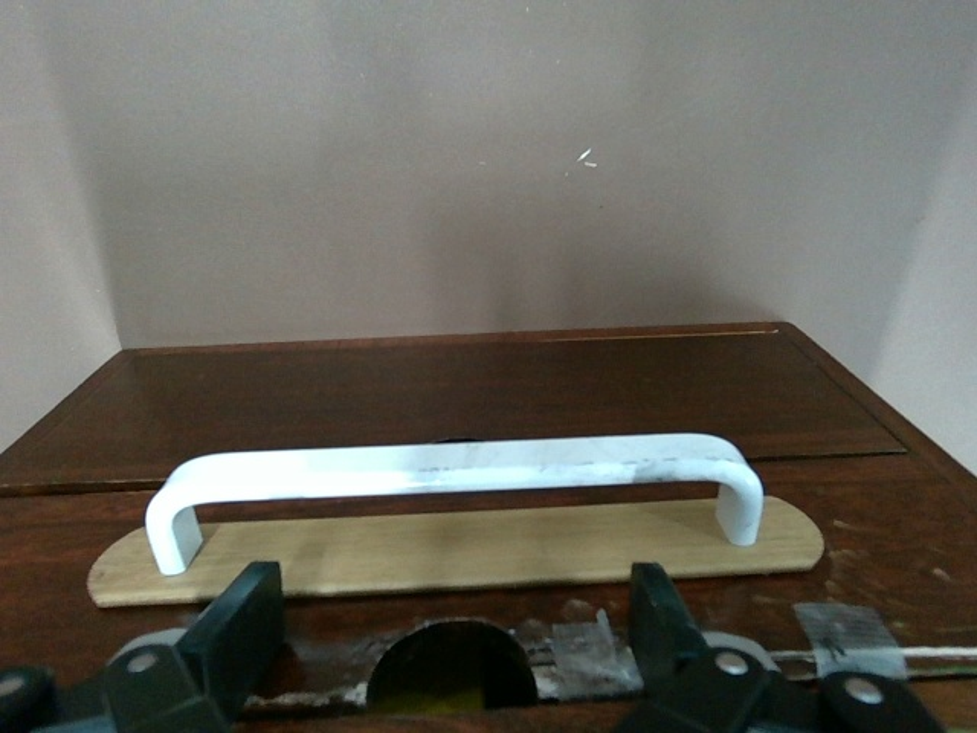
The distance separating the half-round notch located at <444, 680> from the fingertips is 2.7 cm.
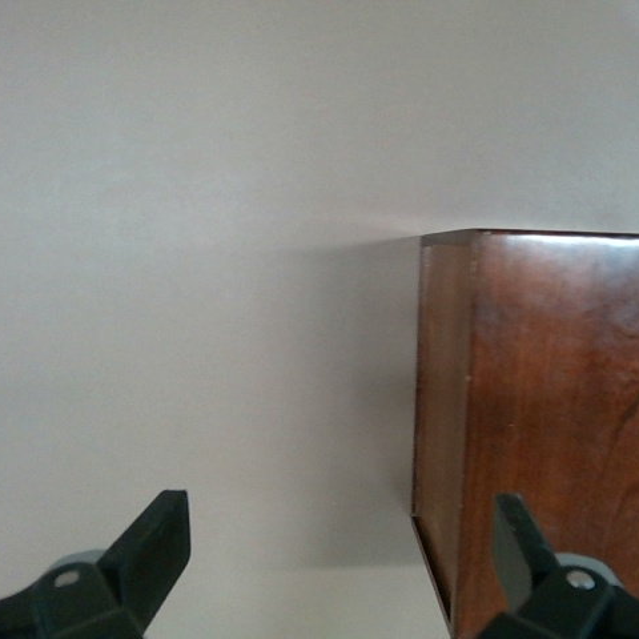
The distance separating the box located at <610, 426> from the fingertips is 32.4 cm.
